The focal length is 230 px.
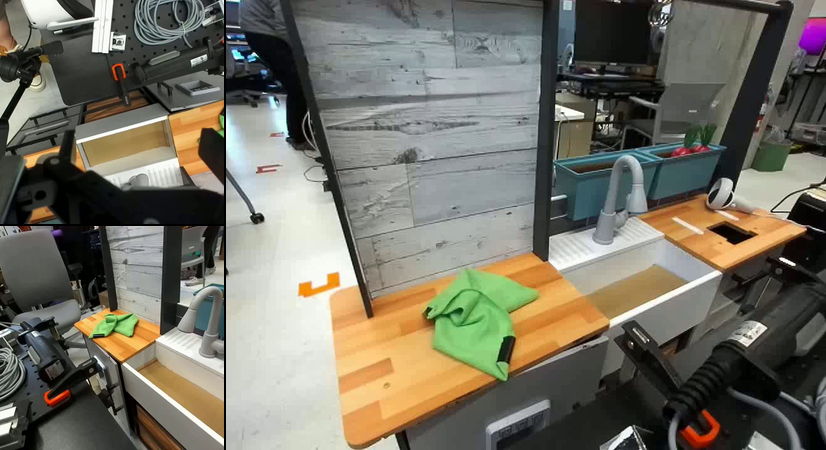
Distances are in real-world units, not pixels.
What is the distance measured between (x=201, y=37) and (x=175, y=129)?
336 mm

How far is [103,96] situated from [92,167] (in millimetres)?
422

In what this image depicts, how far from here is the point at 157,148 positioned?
0.936 m

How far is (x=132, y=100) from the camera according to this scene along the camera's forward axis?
1.162 meters

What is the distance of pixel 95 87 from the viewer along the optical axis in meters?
0.607

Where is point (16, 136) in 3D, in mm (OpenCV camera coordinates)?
(-475, 124, 1118)

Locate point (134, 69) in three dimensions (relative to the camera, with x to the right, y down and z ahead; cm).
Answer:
(5.6, -10.5, 57.1)

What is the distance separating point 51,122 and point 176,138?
2.083 ft

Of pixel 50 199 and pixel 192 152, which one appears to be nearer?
pixel 50 199

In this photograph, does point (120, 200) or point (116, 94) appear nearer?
point (120, 200)

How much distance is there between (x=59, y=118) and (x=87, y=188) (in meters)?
1.144

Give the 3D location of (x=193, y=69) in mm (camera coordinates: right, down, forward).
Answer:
(204, -108, 585)

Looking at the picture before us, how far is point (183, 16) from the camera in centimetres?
55.6

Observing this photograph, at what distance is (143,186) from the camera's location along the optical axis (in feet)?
2.710

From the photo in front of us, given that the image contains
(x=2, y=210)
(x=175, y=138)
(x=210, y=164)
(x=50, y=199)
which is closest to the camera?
(x=2, y=210)

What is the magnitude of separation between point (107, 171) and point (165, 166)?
220 millimetres

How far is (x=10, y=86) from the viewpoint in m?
1.311

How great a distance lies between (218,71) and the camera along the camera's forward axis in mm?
637

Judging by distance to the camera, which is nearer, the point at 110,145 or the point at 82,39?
the point at 82,39

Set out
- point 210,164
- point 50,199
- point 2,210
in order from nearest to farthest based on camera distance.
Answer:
point 2,210 → point 50,199 → point 210,164

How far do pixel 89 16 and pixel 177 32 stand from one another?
21.3cm

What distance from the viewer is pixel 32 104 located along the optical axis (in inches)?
52.71

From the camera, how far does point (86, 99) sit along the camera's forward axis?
2.020 ft
